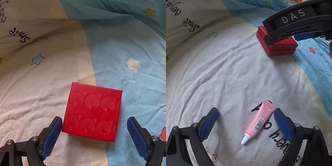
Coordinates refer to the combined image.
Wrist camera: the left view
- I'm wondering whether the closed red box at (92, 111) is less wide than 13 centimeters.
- yes
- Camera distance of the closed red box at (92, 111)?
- Close to 11.6 centimeters.
